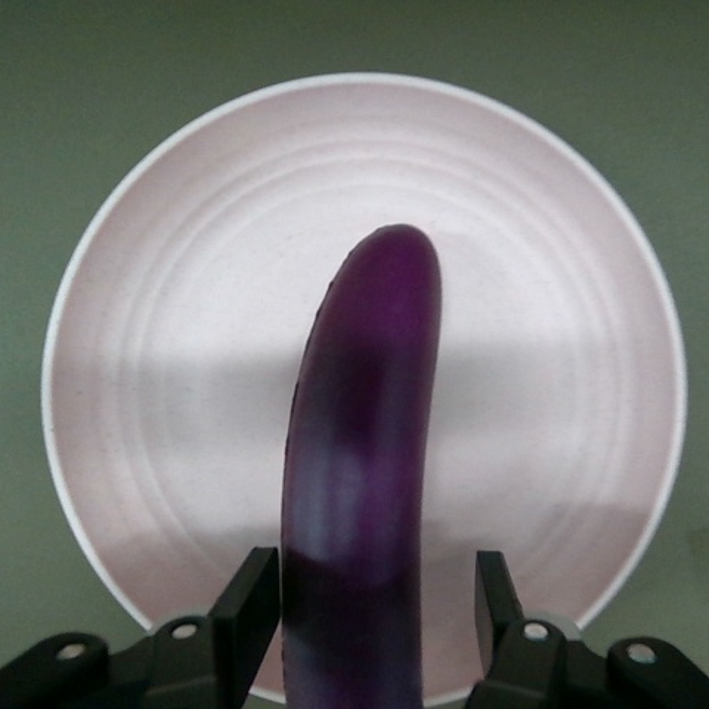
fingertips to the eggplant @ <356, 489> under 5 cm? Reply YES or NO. YES.
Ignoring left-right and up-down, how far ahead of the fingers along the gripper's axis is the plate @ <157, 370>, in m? 0.032 m.
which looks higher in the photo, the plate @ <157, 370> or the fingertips The plate @ <157, 370>.
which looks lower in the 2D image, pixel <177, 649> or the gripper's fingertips Pixel <177, 649>.
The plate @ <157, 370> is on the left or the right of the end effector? Left.
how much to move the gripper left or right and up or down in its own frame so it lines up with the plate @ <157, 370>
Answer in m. Left 0.075 m / up 0.057 m.
